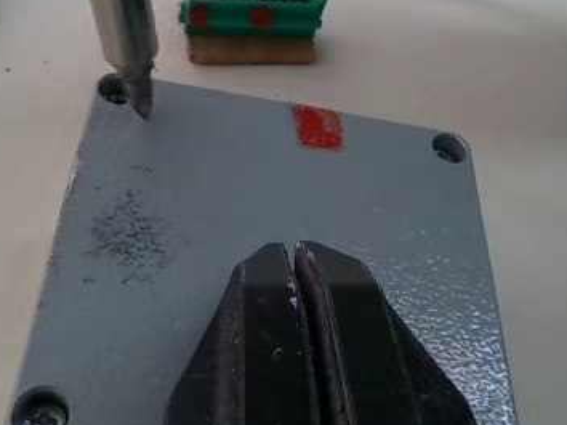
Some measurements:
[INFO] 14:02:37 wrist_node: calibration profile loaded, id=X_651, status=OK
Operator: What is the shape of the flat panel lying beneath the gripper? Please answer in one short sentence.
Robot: The panel is roughly rectangular with rounded corners.
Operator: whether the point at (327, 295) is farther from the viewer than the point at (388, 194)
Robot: no
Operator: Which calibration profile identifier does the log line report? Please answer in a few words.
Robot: X_651
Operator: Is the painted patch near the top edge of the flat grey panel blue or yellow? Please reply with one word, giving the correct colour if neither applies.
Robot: Red
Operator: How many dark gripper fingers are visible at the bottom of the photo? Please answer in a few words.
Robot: Two gripper fingers.
